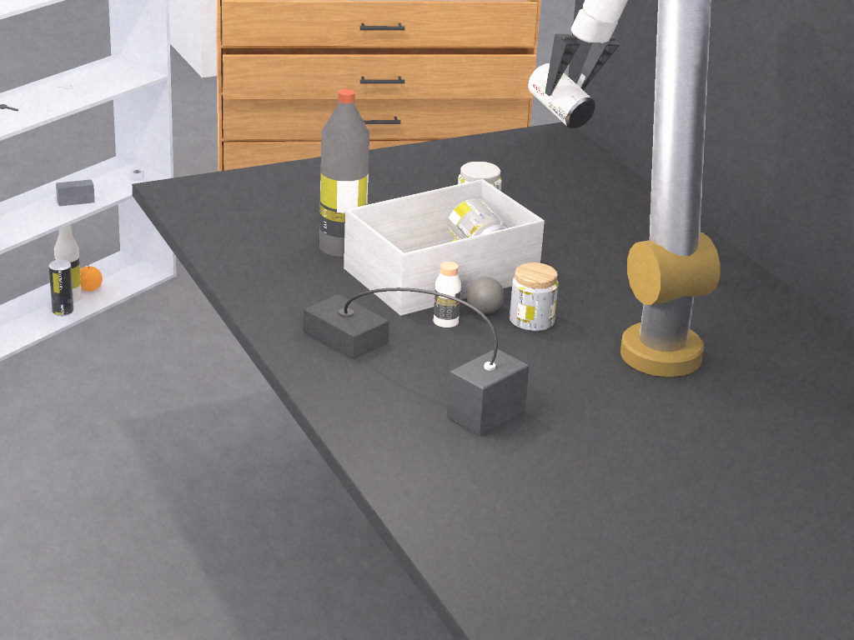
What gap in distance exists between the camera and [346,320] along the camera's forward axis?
2.793 m

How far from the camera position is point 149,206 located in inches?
127.64

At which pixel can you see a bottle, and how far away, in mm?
(451,287), 2845 mm

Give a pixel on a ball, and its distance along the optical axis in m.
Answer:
(485,294), 2.887 m

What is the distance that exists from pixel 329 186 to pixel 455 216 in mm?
237

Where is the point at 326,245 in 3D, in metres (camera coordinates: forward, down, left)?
(3.095, -0.140, 0.188)

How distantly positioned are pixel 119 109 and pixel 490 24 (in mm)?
991

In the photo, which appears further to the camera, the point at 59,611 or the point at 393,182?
the point at 393,182

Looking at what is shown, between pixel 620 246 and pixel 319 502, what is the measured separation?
2.767 feet

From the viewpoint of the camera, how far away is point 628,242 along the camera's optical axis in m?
3.209

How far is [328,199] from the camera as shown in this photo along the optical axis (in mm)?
3048

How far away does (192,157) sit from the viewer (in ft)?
16.288

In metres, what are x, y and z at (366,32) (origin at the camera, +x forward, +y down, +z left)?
(4.322, -0.752, 0.158)

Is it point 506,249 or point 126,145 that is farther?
point 126,145

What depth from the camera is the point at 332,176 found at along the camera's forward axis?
3.020m

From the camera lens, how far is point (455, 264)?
2852mm

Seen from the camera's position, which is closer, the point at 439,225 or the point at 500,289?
the point at 500,289

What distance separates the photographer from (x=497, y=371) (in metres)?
2.590

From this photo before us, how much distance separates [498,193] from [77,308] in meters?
1.442
